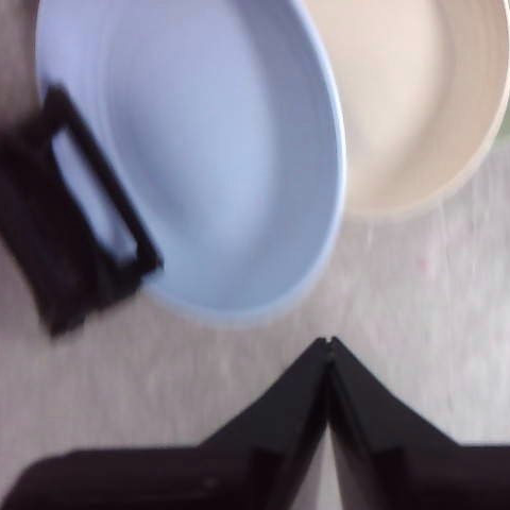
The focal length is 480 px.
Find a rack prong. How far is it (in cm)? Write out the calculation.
Pixel: (65, 244)
Opposite edges: (10, 125), (111, 306)
Apparent size = √((111 - 10)² + (306 - 125)²) = 207 px
Real size ≈ 12.1 cm
Depth = focal length · real size / apparent size = 480 · 12.1 / 207 = 28.1 cm
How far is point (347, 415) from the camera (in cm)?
9.0
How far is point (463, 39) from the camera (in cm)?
27.7
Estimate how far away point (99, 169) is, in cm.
26.1
